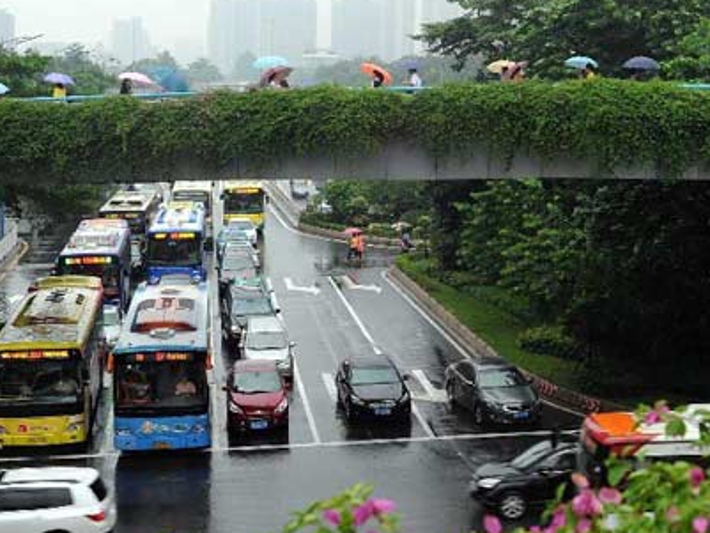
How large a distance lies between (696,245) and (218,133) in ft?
41.8

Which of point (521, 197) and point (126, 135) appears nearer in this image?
point (126, 135)

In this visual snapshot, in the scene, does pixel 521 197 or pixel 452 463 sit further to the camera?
pixel 521 197

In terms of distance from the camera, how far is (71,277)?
35982mm

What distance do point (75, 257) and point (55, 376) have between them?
587 inches

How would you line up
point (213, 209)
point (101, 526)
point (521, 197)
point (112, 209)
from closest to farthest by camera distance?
point (101, 526) < point (521, 197) < point (112, 209) < point (213, 209)

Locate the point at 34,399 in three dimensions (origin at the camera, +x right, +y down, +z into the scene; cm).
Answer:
(-631, 262, 2614)

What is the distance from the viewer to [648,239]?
33696 mm

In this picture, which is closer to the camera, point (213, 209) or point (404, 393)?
point (404, 393)

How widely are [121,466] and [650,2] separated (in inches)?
1027

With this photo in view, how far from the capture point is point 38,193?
48.4m

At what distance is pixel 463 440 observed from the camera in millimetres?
28173

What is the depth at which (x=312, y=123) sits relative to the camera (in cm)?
2755

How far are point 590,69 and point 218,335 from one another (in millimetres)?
15010

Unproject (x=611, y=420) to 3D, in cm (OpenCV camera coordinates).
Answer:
(391, 235, 2065)

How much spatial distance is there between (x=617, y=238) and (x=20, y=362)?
50.9 feet

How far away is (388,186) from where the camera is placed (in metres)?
69.2

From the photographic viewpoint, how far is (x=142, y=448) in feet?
86.1

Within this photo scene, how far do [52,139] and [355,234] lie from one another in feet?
99.9

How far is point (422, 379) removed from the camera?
3455 cm

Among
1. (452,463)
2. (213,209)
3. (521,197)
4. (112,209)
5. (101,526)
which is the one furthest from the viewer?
(213,209)

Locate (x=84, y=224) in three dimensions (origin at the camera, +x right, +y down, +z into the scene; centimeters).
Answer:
(-977, -153, 4788)

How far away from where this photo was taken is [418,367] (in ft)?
119
